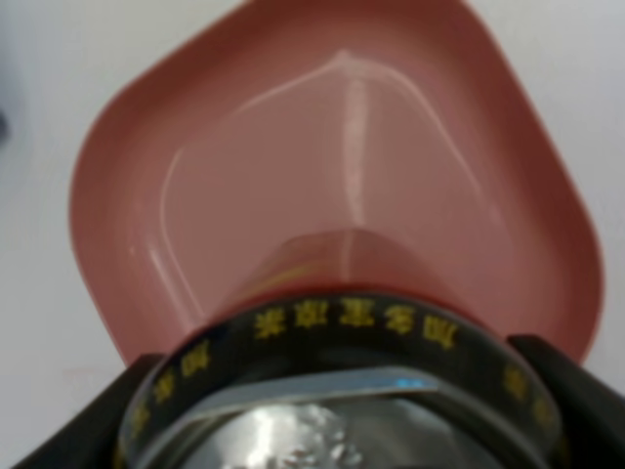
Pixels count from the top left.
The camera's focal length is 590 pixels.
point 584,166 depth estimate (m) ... 0.165
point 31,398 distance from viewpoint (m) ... 0.213
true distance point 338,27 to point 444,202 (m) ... 0.063
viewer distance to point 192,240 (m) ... 0.199
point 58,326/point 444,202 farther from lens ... point 58,326
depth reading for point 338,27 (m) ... 0.183
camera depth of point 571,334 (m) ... 0.169
